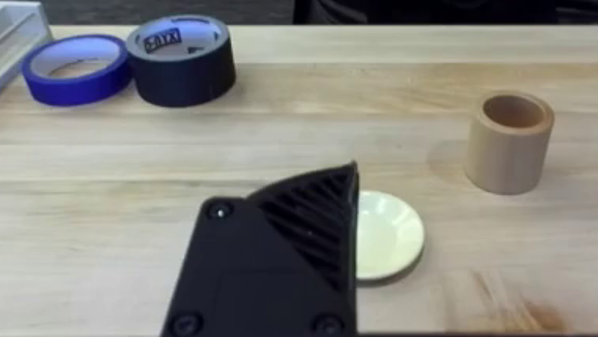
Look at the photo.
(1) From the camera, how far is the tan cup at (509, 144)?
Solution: 38.9 centimetres
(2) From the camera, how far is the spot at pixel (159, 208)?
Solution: 43.5 centimetres
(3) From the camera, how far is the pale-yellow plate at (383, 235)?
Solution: 39.0 centimetres
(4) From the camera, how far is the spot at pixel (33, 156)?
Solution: 49.2 centimetres
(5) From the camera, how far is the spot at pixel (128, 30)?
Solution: 66.2 centimetres
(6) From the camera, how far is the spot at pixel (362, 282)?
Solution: 36.0 centimetres
